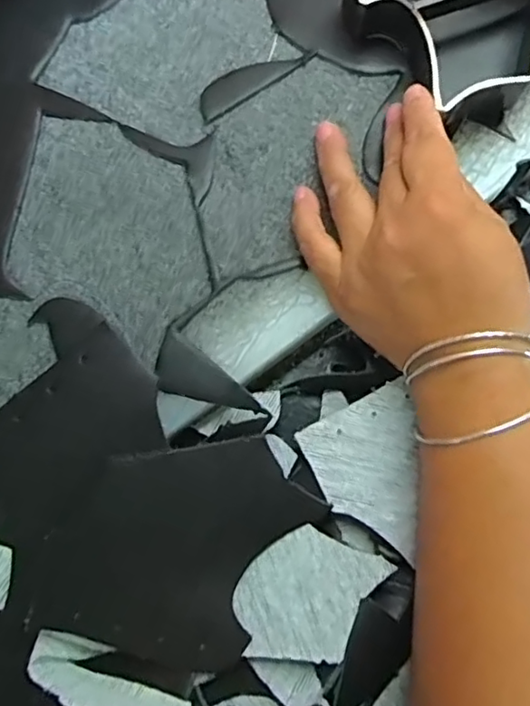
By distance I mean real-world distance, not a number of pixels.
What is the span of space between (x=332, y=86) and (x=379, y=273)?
127 mm

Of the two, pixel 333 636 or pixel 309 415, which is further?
pixel 309 415

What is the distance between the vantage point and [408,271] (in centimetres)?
26.7

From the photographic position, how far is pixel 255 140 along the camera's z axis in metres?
0.33

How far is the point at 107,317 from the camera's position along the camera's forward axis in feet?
1.03

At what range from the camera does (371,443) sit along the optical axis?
31.7 centimetres

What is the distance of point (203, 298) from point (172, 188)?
6.5 centimetres

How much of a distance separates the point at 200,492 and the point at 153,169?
0.17m

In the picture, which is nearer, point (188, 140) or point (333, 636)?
point (333, 636)

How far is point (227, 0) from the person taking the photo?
0.34m

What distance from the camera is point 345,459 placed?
0.32m

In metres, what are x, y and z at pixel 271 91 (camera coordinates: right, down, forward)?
(0.003, -0.148, 0.331)

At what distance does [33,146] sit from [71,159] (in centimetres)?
2.1

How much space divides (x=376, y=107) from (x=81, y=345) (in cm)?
20.6

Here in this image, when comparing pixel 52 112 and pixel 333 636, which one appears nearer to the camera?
pixel 333 636

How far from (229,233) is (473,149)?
14.1 cm

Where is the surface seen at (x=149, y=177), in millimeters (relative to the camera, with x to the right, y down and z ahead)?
(-64, -97, 324)

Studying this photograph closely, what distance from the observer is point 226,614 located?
0.30 metres

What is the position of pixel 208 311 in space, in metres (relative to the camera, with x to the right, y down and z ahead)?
(-0.029, -0.023, 0.313)

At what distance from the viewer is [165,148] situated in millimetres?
326

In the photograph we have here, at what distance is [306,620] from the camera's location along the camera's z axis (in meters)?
0.30
